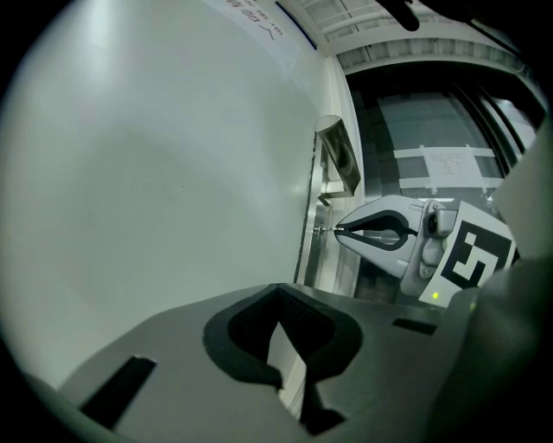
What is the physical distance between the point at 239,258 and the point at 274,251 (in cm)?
4.3

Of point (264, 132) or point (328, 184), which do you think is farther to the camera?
point (328, 184)

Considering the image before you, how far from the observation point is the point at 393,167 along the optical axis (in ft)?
1.64

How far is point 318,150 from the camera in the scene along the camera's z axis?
20.4cm

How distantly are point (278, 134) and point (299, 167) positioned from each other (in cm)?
5.3

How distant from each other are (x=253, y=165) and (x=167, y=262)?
0.10 metres

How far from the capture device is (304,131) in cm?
18.5

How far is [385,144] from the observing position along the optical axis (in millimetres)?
529

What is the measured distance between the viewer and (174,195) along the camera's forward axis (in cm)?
6.8

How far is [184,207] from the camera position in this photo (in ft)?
0.24

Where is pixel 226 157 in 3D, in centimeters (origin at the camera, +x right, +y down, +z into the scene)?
(-4.1, -5.0, 9.4)

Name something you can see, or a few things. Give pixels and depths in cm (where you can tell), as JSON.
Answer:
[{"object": "paper notice", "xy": [450, 161]}, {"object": "key", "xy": [326, 229], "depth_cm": 20.6}]

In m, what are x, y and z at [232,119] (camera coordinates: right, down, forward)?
(-0.039, -0.089, 0.094)

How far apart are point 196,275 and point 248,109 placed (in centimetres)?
15.4

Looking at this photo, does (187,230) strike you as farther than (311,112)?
No

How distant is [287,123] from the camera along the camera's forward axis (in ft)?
0.50

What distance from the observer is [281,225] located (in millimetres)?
146
